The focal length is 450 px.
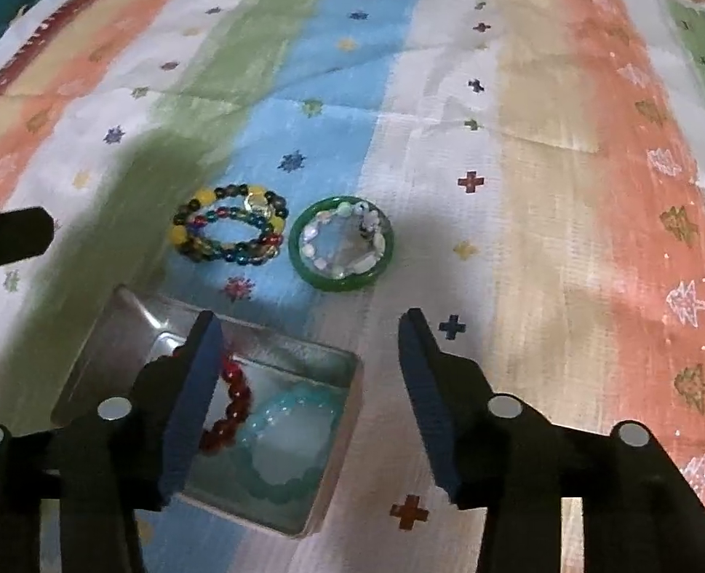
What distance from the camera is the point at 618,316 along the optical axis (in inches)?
10.67

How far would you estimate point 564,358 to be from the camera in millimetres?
259

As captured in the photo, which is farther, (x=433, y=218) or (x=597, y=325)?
(x=433, y=218)

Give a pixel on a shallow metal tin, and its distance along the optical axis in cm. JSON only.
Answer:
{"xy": [145, 330], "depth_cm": 25.3}

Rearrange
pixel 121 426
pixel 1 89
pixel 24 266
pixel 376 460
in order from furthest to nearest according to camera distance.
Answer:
1. pixel 1 89
2. pixel 24 266
3. pixel 376 460
4. pixel 121 426

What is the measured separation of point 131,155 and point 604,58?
0.505 metres

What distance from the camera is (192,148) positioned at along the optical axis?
357 mm

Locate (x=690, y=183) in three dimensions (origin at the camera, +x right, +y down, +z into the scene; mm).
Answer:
(310, -78, 315)

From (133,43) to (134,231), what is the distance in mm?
304

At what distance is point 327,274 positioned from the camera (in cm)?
29.7

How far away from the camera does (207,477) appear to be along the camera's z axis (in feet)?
0.773

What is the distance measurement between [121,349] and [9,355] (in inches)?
4.90

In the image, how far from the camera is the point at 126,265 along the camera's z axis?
0.301 metres

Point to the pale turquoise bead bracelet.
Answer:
(292, 441)

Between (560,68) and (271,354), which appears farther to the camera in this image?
(560,68)

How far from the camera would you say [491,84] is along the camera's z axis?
37.0cm

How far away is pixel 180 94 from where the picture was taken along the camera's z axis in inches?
15.38

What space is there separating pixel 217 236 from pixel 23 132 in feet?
1.003

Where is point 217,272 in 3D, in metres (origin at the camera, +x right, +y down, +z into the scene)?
(-0.093, -0.008, 0.302)
